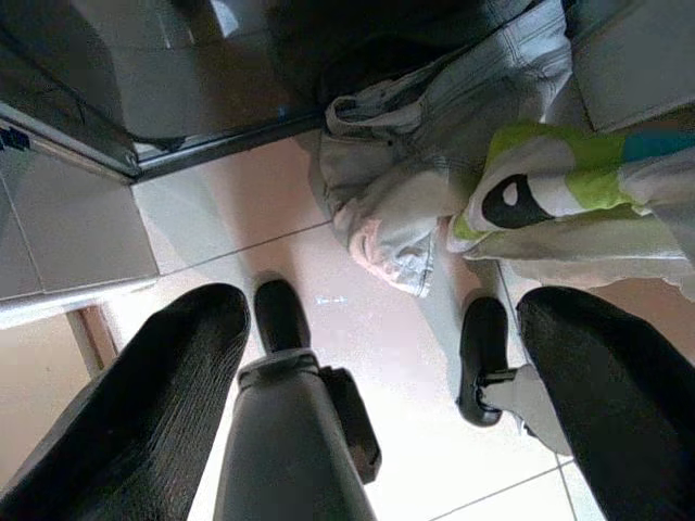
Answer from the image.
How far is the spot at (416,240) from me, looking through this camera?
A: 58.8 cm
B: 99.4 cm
A
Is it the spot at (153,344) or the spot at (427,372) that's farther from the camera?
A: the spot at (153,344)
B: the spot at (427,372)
B
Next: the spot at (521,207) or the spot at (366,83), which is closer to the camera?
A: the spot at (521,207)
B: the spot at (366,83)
A
